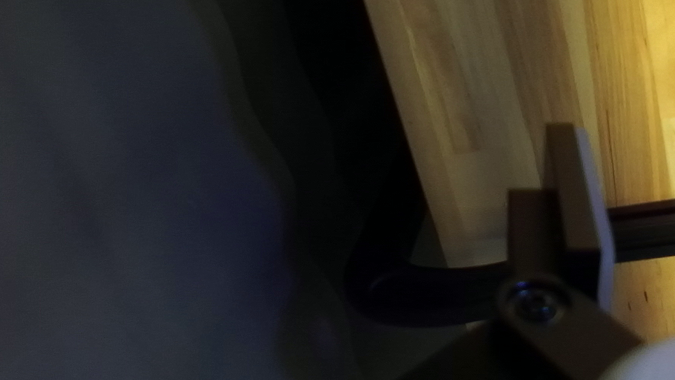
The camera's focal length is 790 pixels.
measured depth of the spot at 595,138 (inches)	14
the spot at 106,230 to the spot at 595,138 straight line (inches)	8
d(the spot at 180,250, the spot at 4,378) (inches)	4
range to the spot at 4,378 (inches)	12
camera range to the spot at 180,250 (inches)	15
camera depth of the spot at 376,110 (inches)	16
